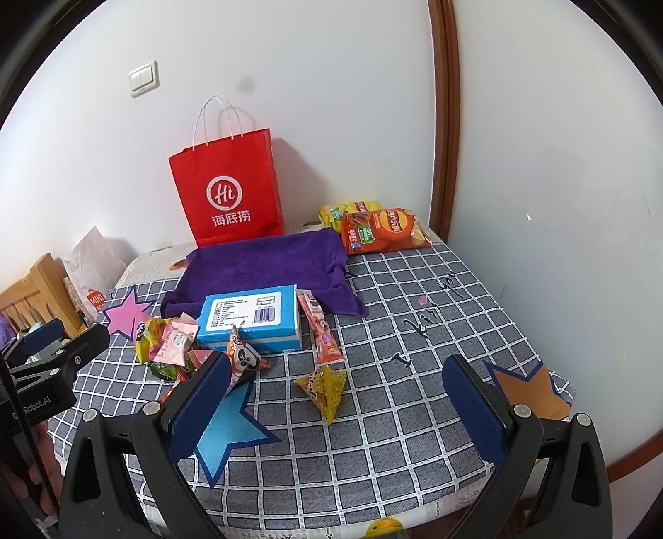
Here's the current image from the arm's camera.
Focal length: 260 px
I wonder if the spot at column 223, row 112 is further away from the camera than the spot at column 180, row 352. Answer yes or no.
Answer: yes
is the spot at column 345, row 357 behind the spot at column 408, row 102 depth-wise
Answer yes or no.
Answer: no
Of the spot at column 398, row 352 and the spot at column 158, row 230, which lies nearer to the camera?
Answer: It's the spot at column 398, row 352.
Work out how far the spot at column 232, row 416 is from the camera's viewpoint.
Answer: Looks like 10.9 inches.
